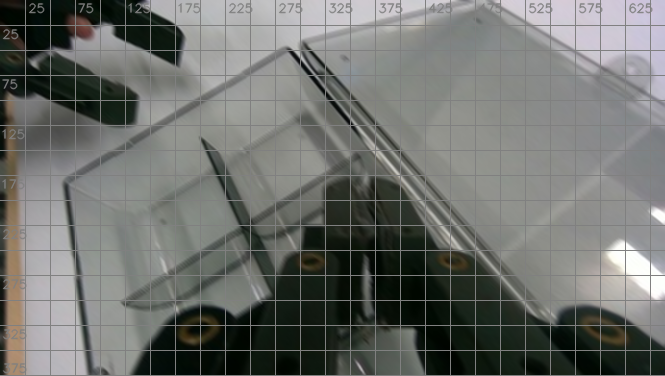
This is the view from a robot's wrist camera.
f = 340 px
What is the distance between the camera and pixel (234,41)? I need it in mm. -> 244 millimeters
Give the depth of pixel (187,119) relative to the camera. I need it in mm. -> 158 millimeters
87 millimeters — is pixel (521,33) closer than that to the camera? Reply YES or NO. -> NO
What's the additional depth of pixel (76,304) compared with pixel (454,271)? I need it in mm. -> 105 millimeters
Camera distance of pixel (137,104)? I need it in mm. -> 170 millimeters
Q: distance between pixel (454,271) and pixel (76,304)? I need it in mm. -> 195 millimeters
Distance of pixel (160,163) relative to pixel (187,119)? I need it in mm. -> 29 millimeters
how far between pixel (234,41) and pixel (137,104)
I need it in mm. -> 101 millimeters
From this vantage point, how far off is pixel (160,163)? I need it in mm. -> 170 millimeters
